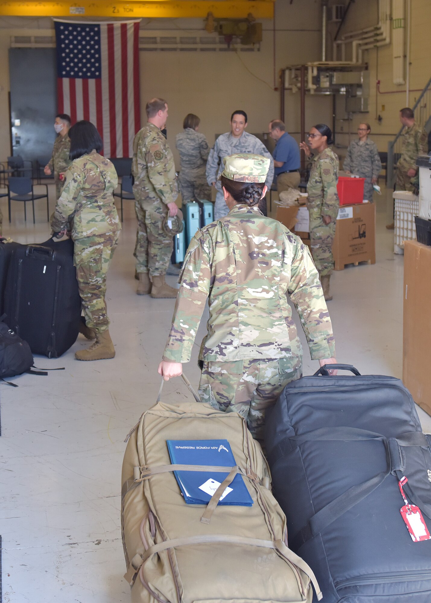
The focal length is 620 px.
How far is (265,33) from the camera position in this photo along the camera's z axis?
1528cm

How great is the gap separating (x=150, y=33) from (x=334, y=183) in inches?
444

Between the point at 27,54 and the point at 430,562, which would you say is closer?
the point at 430,562

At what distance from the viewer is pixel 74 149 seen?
142 inches

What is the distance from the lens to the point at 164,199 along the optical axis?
16.6 feet

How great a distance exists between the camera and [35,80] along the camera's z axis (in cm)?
1426

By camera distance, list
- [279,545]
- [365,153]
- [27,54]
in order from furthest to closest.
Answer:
1. [27,54]
2. [365,153]
3. [279,545]

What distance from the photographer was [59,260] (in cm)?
372

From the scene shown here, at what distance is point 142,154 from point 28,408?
262 cm

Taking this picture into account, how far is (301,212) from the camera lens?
673 centimetres

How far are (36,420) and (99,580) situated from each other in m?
1.28

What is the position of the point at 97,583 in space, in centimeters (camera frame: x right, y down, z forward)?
(-36, 87, 192)

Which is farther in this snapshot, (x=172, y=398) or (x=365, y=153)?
(x=365, y=153)

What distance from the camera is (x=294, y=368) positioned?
6.31 ft

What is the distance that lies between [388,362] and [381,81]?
11.7m

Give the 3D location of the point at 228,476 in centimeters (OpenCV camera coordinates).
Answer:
(3, 42, 147)

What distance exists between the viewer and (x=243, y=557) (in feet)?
4.22

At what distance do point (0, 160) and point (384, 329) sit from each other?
1261 centimetres

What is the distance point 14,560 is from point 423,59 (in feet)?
40.5

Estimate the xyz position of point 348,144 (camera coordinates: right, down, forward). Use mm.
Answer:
(3268, -3873, 15258)

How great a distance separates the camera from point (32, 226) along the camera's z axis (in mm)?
8945

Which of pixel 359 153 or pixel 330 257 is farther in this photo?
pixel 359 153

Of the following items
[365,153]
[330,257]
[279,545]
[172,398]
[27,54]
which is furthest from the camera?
[27,54]
